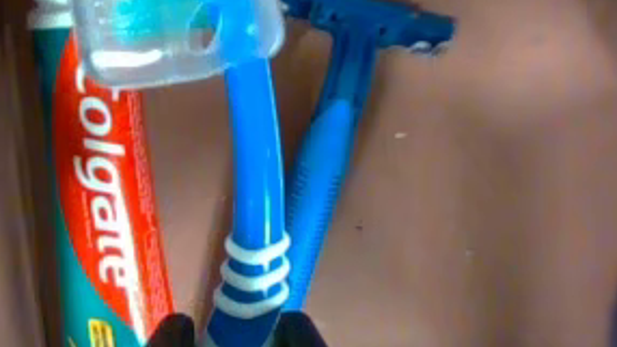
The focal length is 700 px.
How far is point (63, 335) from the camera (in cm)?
15.5
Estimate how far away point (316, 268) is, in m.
0.166
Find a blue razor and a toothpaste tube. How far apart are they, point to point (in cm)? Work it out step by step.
Blue razor: at (374, 24), depth ≈ 15.4 cm
Toothpaste tube: at (108, 253), depth ≈ 15.0 cm
Gap across the image ≈ 7.6 cm
Depth gap = 15.4 − 15.0 = 0.4 cm
Straight-line distance = √(gap across the image² + depth gap²) = √(7.6² + 0.4²) = 7.6 cm
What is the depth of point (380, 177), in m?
0.164
